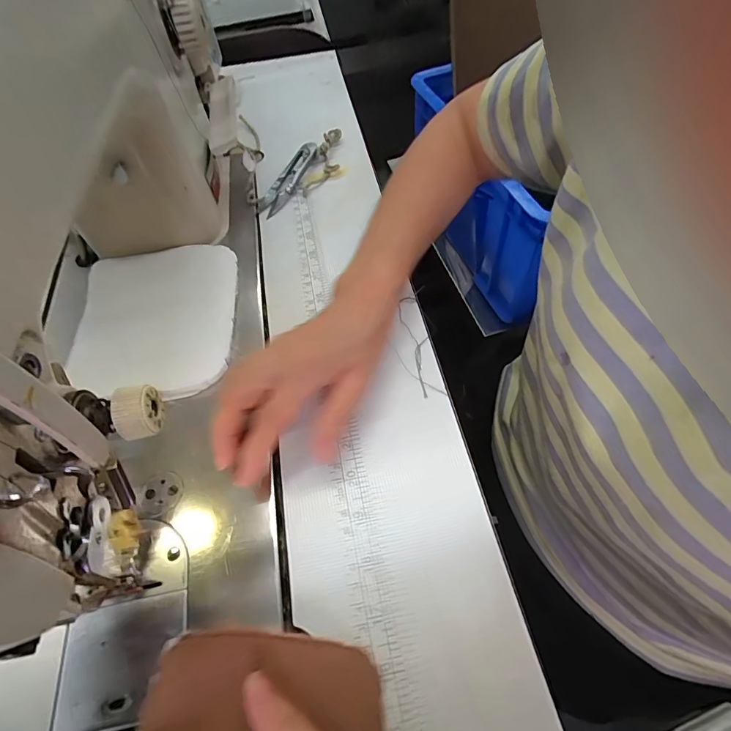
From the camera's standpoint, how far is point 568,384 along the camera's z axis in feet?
0.82

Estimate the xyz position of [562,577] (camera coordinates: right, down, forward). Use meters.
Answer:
(0.163, 0.175, 0.358)

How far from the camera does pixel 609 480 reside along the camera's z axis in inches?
9.08

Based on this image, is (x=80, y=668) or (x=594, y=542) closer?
(x=80, y=668)

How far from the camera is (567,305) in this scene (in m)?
0.26

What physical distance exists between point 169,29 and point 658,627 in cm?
55.1

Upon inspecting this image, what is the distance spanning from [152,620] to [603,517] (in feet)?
0.84

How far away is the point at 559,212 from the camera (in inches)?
10.73

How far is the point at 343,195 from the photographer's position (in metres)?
0.43

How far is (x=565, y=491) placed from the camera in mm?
286

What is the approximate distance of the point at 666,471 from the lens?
0.20m

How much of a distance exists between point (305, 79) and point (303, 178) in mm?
209

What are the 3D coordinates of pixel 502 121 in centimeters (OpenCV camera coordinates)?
(9.8, -17.3, 30.9)

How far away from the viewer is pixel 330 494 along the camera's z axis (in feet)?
0.88

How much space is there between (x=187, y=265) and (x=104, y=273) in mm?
63

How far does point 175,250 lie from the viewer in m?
0.37

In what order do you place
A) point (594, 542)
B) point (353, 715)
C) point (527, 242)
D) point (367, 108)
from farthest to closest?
point (367, 108) → point (527, 242) → point (594, 542) → point (353, 715)

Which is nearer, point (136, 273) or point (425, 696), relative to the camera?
point (425, 696)

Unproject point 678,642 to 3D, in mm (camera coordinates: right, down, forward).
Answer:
(199, 176, 276)

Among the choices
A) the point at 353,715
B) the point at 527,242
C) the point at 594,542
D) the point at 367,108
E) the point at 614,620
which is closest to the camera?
the point at 353,715

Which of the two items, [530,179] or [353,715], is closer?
[353,715]

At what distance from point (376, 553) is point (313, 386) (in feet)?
0.33

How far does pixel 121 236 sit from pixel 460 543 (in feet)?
1.13
